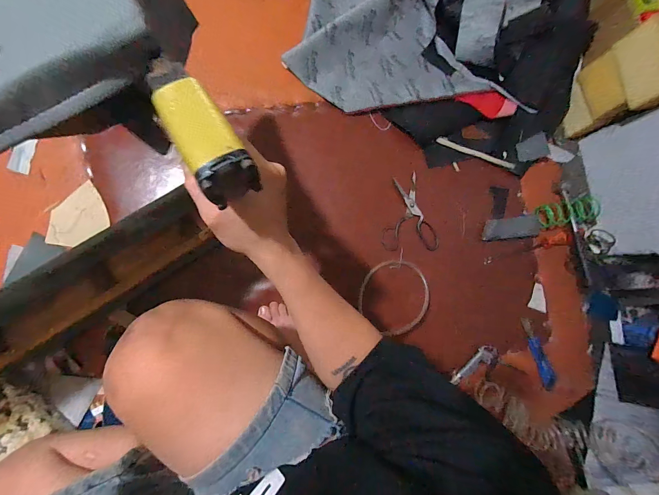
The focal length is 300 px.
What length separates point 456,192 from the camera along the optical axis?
71.7 centimetres

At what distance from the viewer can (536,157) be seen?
0.720m

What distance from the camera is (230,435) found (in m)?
0.285

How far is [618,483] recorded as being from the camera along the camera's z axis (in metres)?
0.685

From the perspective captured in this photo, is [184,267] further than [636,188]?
No

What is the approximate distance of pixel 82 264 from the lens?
1.828ft

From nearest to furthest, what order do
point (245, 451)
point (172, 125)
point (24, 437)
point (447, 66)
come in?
point (172, 125) → point (245, 451) → point (24, 437) → point (447, 66)

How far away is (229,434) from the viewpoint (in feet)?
0.932

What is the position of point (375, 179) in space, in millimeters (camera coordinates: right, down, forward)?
(108, -161, 695)

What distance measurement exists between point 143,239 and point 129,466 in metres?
0.372

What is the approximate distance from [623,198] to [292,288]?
3.076ft

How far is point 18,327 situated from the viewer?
1.786 ft

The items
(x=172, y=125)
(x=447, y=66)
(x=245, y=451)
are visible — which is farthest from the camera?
(x=447, y=66)

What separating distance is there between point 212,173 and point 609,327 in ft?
3.301

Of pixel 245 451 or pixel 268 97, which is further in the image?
pixel 268 97

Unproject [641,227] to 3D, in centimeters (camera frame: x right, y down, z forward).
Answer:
(74.4, -4.7, 70.4)

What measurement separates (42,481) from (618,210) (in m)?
1.288

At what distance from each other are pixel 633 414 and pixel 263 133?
44.48 inches

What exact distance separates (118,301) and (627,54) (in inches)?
44.50

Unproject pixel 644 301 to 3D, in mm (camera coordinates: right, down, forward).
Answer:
(760, 129, 712)

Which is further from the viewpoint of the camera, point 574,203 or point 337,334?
point 574,203

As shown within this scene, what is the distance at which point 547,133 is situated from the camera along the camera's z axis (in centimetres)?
70.4

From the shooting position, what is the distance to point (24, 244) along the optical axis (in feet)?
1.934
